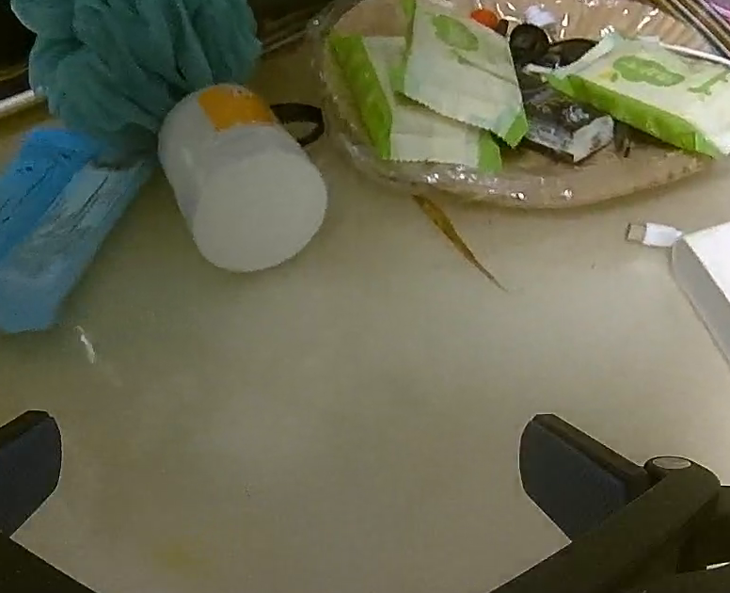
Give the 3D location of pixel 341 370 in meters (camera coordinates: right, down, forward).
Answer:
(-0.008, 0.025, 0.242)

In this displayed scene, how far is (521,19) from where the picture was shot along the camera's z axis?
0.41 meters

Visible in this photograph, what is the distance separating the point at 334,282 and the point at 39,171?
15.3 centimetres

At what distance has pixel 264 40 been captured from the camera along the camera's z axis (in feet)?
1.29

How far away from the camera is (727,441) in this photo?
21.8cm

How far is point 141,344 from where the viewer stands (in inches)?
9.74

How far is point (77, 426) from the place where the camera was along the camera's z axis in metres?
0.22

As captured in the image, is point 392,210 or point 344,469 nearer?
point 344,469

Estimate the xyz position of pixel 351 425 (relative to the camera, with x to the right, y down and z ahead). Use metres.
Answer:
(-0.004, 0.042, 0.227)

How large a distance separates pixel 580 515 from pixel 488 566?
9.6 centimetres

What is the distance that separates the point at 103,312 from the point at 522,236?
0.17m

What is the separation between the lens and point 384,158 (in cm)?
30.3

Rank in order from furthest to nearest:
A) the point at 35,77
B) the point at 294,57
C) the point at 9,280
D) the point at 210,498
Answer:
the point at 294,57 > the point at 35,77 > the point at 9,280 > the point at 210,498

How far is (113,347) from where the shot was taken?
0.808 feet

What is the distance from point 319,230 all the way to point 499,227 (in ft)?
0.25

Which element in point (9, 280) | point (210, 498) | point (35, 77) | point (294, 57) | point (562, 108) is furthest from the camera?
point (294, 57)

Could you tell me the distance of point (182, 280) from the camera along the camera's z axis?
271 mm

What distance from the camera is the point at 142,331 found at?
252 mm

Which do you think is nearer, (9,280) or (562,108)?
(9,280)

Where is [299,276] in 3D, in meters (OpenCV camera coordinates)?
(-0.025, -0.008, 0.274)

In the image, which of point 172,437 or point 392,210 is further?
point 392,210

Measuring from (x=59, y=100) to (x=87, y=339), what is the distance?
0.360 feet

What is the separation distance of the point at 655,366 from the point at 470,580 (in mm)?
106
